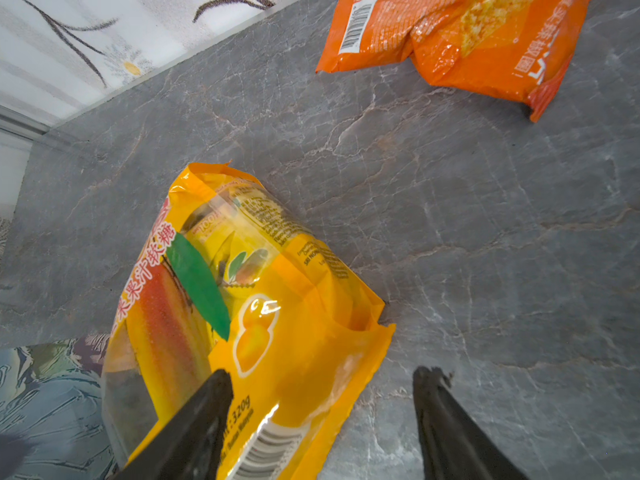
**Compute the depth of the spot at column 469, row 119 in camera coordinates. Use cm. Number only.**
15.3

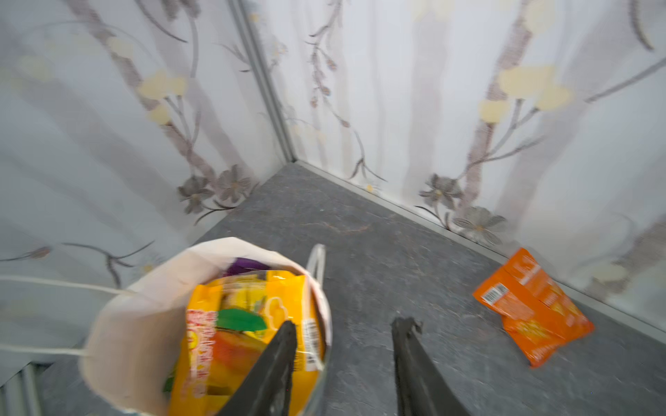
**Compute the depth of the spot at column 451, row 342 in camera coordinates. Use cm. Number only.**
41.0

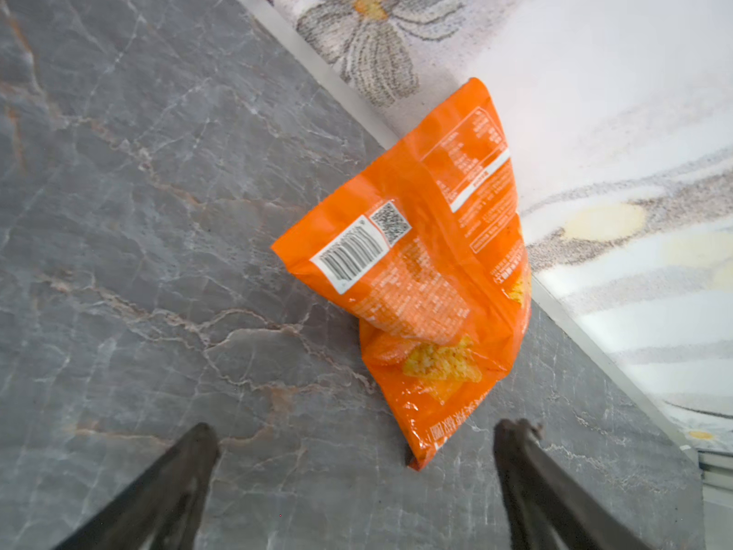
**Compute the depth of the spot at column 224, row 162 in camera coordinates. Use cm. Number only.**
13.5

